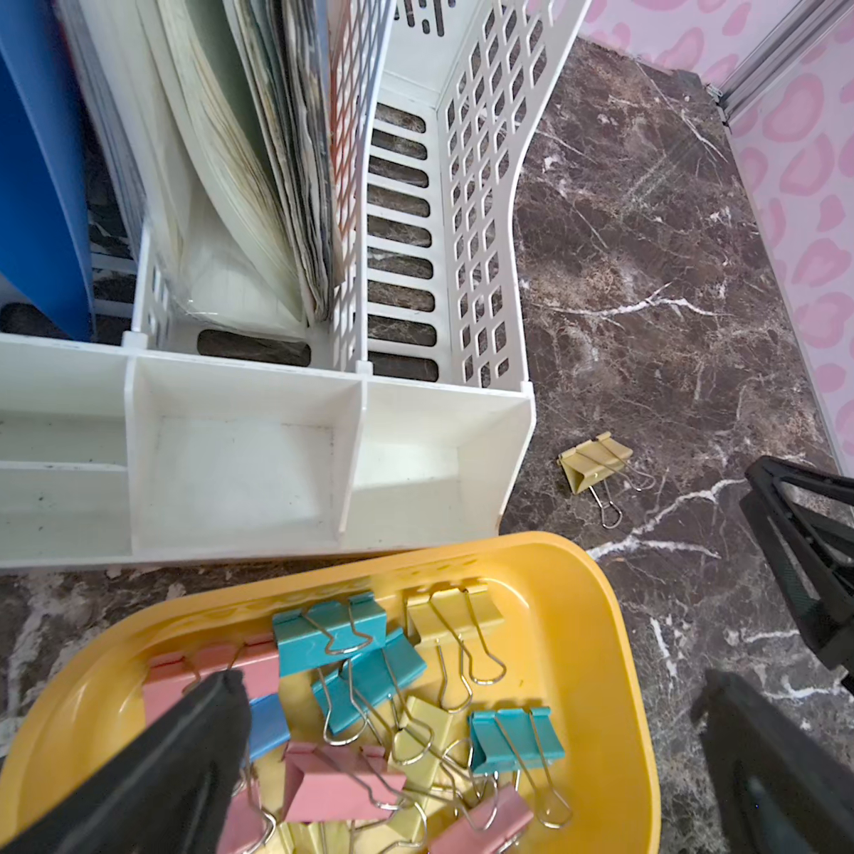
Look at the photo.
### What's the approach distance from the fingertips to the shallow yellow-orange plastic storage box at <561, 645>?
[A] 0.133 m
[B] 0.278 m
A

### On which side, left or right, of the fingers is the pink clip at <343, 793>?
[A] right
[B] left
B

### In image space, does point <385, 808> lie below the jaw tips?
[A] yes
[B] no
A

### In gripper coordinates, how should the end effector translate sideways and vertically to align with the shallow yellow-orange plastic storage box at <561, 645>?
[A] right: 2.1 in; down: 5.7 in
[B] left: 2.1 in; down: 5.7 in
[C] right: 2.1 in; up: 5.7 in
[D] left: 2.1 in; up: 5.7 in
A

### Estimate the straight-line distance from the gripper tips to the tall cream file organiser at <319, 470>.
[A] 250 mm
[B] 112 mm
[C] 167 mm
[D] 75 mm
C

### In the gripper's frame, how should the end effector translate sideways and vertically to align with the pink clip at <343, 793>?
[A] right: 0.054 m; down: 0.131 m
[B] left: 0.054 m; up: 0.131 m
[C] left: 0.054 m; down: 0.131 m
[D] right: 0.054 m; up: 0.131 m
C

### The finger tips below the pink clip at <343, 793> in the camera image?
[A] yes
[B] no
B

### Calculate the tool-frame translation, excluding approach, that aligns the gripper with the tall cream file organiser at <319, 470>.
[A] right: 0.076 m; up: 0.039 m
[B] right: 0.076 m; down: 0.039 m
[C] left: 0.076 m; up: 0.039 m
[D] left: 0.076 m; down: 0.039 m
D

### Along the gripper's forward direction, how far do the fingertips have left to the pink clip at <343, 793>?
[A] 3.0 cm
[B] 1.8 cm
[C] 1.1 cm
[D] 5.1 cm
D

